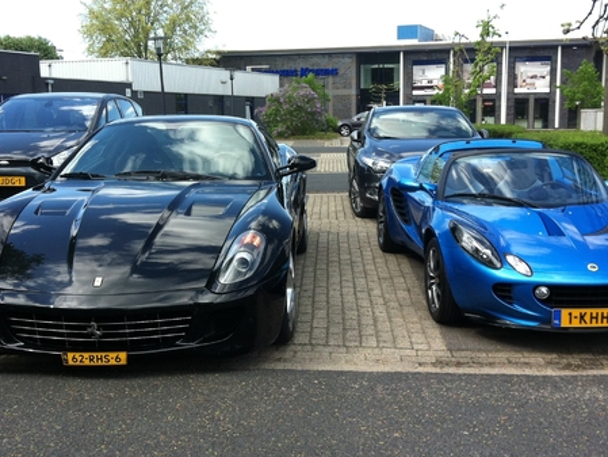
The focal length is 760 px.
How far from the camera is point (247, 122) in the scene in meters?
6.46

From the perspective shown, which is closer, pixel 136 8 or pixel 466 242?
pixel 466 242

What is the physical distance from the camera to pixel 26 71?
36.7 m

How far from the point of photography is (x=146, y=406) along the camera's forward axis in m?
3.86

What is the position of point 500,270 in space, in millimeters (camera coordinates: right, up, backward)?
(1241, -265, -4831)

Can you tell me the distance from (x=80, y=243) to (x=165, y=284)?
0.63 meters

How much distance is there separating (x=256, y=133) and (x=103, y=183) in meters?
1.45

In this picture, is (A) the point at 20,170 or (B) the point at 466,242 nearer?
(B) the point at 466,242

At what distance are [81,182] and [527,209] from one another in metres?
3.23

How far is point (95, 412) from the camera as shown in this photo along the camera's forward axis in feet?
12.4

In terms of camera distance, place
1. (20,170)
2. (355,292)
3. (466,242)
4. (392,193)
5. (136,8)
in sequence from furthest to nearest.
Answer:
1. (136,8)
2. (20,170)
3. (392,193)
4. (355,292)
5. (466,242)

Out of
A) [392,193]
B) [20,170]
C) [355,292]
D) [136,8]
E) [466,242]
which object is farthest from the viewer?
[136,8]

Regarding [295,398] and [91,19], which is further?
[91,19]

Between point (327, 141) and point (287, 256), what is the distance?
32192 millimetres

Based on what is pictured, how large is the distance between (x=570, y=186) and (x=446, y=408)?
282cm

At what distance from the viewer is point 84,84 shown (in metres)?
41.5

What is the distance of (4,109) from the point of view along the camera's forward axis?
11.0 metres

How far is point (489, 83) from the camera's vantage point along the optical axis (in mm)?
63981

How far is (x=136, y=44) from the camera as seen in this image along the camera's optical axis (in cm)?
6109

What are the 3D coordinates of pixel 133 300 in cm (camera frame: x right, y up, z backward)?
(-90, -38, -402)

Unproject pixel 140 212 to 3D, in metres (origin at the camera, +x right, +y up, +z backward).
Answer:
(-1.01, 0.10, -4.71)

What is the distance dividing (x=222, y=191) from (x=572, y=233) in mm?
2365

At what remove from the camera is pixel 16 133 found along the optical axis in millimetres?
10268
